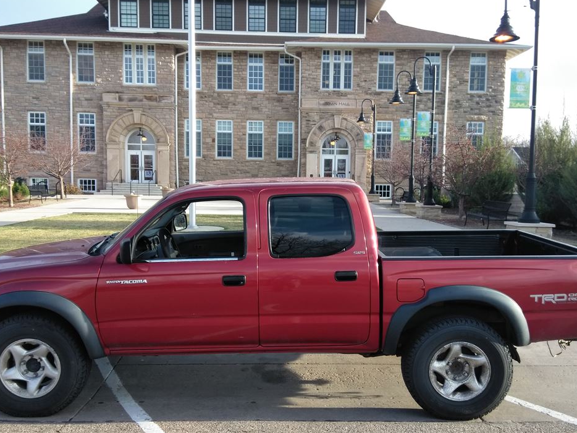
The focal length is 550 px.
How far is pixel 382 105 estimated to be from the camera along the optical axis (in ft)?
124

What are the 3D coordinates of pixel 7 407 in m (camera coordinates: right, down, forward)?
(-2.19, 1.49, 4.29)

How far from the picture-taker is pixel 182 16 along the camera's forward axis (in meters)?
38.3

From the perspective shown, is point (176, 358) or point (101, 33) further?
point (101, 33)

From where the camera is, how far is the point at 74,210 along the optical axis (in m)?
22.0

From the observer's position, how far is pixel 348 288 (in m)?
4.30

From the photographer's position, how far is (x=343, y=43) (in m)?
36.2

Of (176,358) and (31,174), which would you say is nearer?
(176,358)

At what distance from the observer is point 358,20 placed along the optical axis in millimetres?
38155

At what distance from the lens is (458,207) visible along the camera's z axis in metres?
26.8

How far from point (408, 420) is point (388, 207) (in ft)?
82.0

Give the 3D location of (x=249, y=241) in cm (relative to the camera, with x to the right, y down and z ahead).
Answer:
(-31, 20, 437)

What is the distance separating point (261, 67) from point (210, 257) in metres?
35.0

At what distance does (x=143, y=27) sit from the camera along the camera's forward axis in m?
37.9

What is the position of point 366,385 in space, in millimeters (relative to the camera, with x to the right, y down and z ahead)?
(725, 1584, 5152)

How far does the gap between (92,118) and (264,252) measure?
3602cm

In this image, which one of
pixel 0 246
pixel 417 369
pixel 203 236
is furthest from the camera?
pixel 0 246

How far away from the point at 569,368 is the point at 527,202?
8.62m

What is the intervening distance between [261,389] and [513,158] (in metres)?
21.8

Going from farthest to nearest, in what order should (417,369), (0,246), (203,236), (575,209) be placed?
(575,209)
(0,246)
(203,236)
(417,369)

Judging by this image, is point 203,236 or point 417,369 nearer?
point 417,369

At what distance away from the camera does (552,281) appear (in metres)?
4.34

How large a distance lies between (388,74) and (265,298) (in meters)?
35.4
